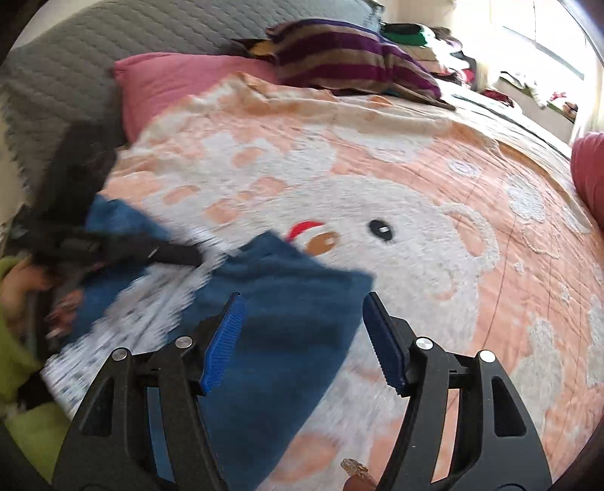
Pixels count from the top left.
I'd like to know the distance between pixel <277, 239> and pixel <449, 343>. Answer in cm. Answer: roughly 16.8 centimeters
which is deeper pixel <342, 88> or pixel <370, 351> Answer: pixel <342, 88>
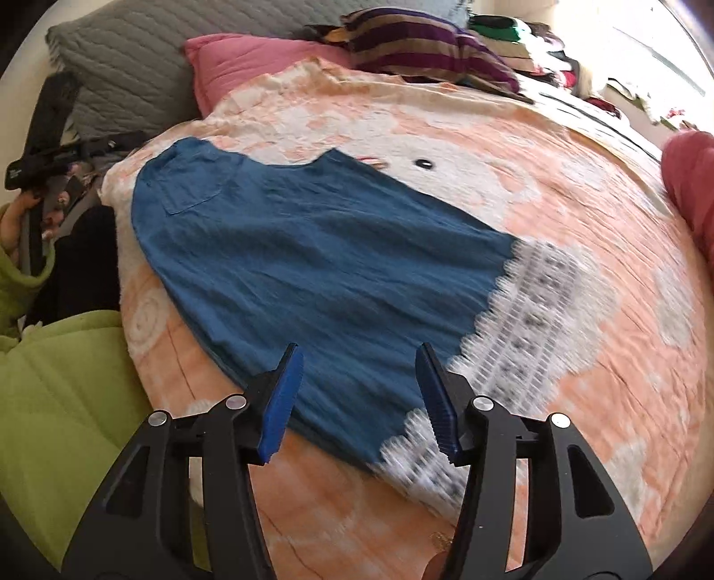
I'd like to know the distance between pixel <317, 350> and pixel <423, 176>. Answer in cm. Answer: roughly 23.9 centimeters
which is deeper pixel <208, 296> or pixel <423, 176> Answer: pixel <423, 176>
